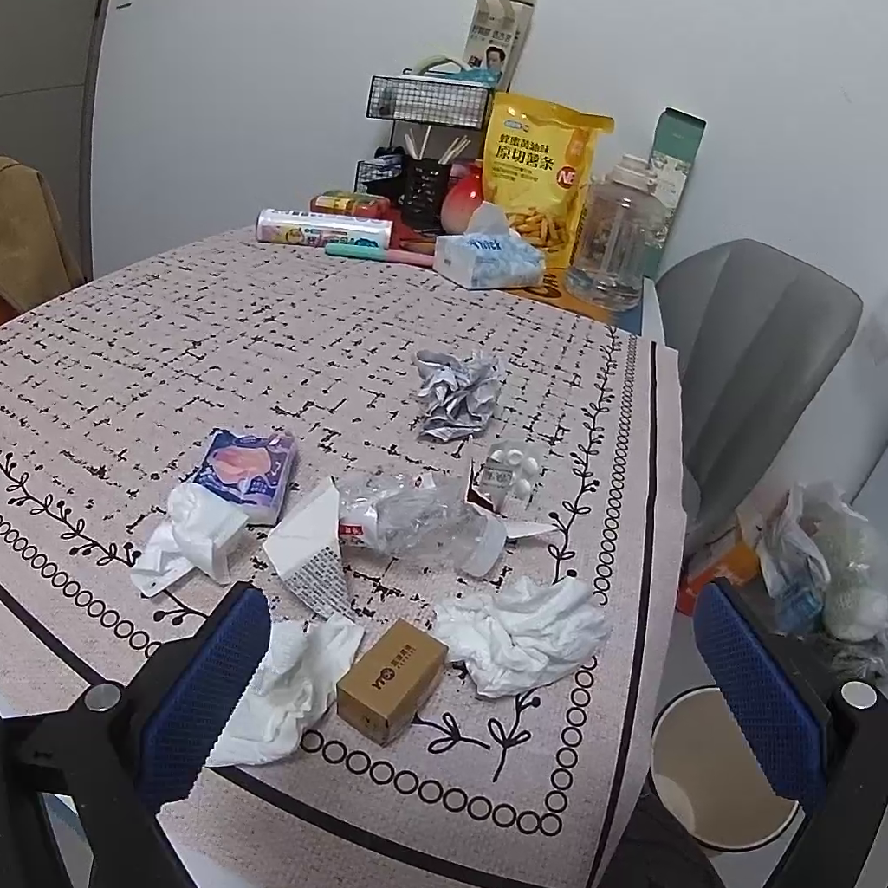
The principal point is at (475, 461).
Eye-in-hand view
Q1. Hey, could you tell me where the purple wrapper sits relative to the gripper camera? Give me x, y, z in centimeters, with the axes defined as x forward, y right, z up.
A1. (29.1, -13.6, -2.1)

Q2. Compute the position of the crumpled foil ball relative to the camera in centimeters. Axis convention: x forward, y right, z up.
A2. (38.7, -1.4, 3.1)

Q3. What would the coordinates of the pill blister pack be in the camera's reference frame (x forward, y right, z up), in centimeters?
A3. (34.3, 2.4, -2.3)

